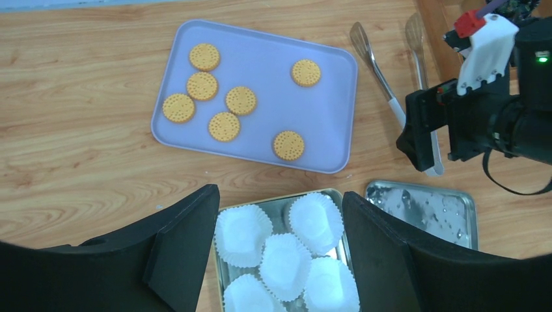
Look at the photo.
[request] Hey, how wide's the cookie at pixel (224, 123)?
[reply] about 4.7 centimeters
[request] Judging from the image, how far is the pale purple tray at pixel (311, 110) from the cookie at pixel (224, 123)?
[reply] about 14.2 centimeters
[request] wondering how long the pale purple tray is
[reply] about 31.2 centimeters
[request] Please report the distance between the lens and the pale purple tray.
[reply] about 46.3 centimeters
